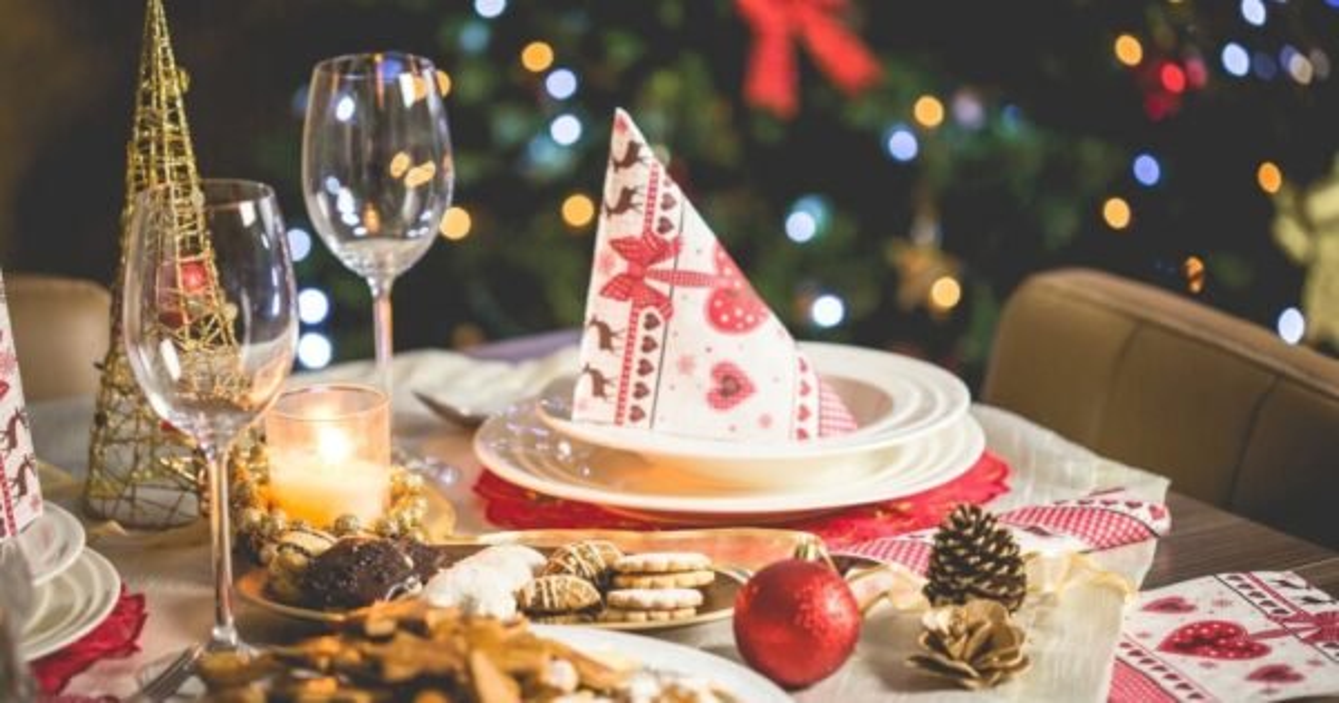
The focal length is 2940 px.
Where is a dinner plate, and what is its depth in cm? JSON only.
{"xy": [340, 617], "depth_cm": 131.0}
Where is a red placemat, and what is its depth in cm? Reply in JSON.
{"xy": [826, 527], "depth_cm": 154.7}
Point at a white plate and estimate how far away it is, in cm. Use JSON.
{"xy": [706, 496], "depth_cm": 154.7}
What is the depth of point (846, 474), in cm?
157.3
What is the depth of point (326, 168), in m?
1.594
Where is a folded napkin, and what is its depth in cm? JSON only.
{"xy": [686, 324], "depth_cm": 155.6}
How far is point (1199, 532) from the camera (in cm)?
155.0
